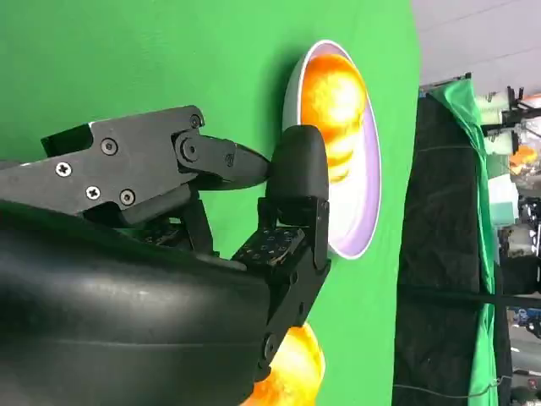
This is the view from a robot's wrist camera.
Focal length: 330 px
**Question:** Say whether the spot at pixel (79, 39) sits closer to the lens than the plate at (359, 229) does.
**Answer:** yes

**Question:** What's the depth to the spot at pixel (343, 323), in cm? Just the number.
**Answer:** 28.6

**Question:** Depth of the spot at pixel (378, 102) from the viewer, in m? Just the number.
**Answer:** 0.408

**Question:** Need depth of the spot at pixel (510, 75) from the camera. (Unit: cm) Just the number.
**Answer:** 92.2

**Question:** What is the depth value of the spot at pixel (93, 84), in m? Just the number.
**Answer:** 0.137

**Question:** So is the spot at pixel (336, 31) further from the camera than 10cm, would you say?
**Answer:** yes

